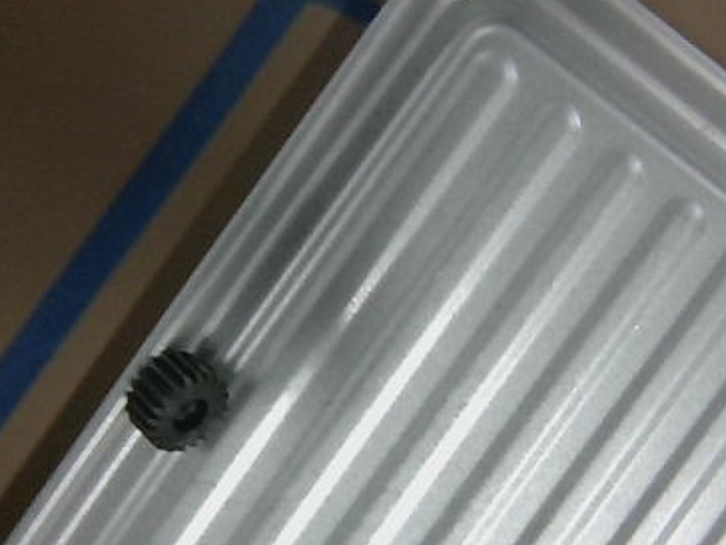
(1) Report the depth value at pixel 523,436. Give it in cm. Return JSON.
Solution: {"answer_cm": 23.7}
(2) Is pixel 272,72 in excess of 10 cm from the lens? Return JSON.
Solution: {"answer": true}
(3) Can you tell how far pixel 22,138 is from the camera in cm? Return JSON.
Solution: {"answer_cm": 23.6}
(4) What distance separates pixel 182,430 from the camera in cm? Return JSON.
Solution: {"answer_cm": 22.2}
